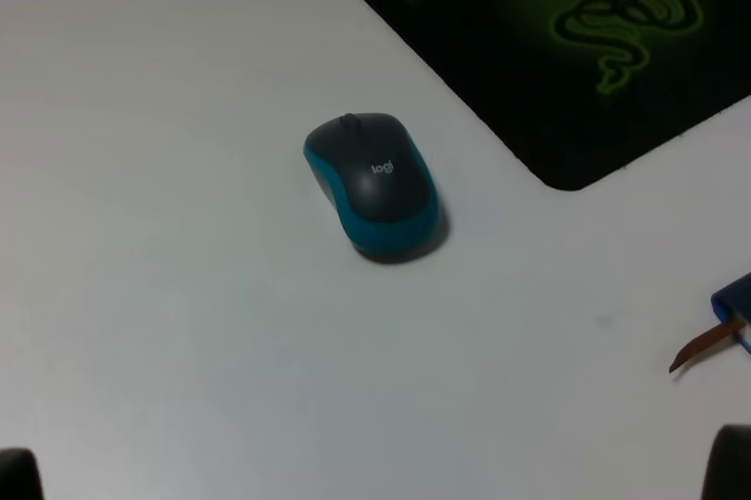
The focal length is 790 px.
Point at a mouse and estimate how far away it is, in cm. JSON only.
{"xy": [367, 164], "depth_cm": 41.3}
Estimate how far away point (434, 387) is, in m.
0.386
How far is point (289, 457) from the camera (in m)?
0.369
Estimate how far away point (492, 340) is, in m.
0.399
